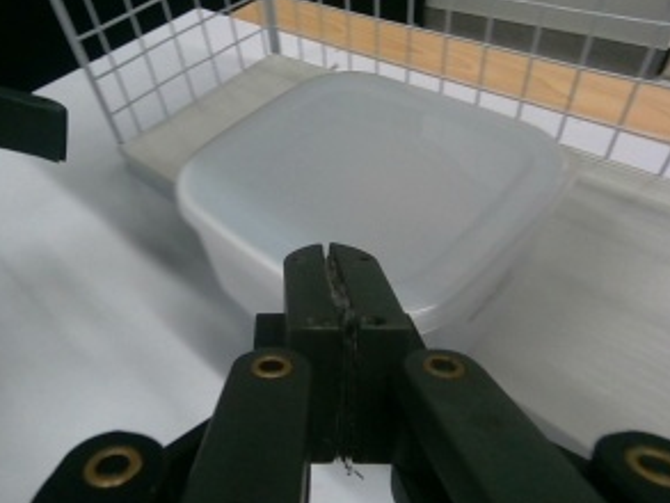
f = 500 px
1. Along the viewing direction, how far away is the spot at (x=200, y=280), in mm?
Approximately 260 mm
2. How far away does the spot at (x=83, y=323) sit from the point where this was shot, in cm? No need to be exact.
Approximately 25 cm
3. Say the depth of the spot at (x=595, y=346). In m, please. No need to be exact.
Approximately 0.20 m
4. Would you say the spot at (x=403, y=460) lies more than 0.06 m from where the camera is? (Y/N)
Y
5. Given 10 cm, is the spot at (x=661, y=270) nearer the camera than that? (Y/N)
N
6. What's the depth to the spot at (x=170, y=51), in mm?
Approximately 445 mm
